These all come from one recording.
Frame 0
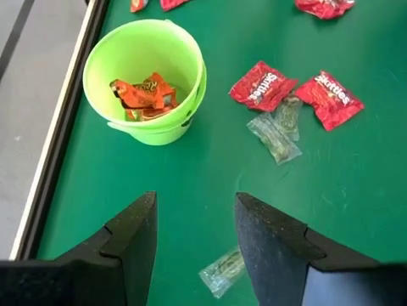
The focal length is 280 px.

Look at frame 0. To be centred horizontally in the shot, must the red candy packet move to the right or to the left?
left
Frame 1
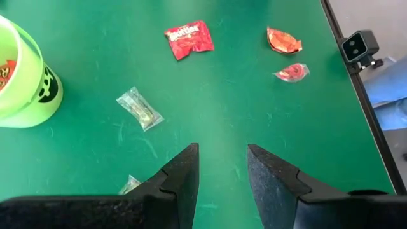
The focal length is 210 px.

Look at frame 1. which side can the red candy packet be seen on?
right
